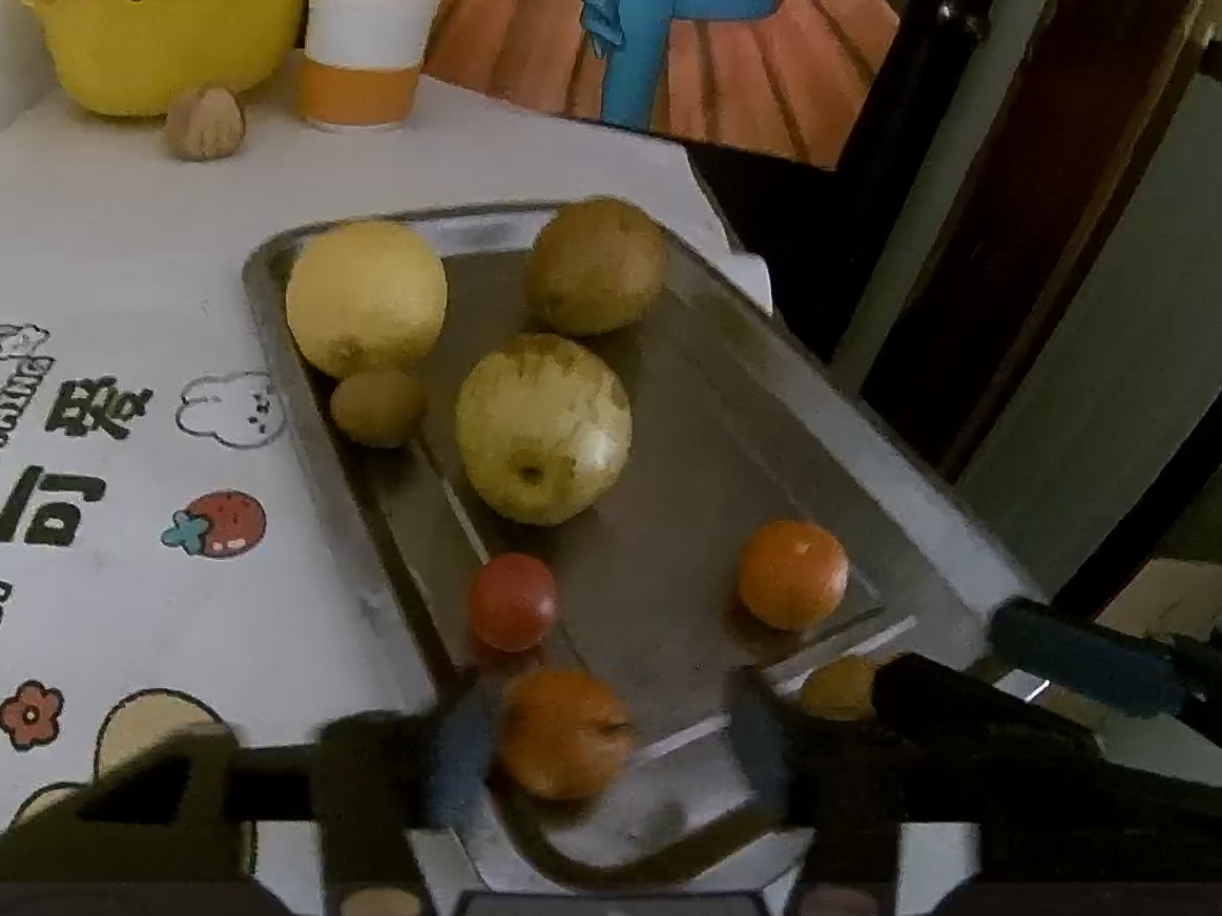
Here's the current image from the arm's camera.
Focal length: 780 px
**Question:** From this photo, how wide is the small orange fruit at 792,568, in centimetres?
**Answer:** 3.1 centimeters

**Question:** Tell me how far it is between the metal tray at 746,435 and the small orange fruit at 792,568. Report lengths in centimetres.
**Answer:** 8.9 centimeters

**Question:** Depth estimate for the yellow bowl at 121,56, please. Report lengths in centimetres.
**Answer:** 32.5 centimeters

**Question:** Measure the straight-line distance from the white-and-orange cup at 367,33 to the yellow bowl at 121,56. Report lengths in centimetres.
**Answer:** 14.8 centimeters

